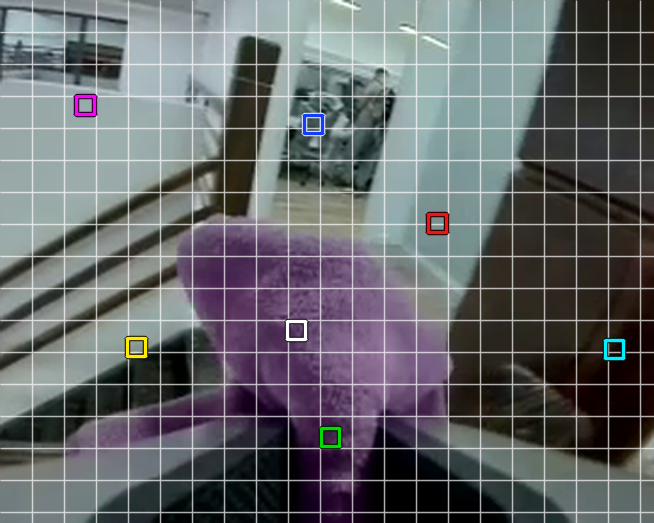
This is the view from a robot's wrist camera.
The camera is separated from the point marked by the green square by 9 centimetres.
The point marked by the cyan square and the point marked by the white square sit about 15 centimetres from each other.
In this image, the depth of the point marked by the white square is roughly 10 centimetres.
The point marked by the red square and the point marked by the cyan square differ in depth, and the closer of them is the point marked by the cyan square.
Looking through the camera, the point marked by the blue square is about 444 centimetres away.
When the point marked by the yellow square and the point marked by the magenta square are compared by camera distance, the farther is the point marked by the yellow square.
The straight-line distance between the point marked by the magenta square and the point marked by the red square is 258 centimetres.
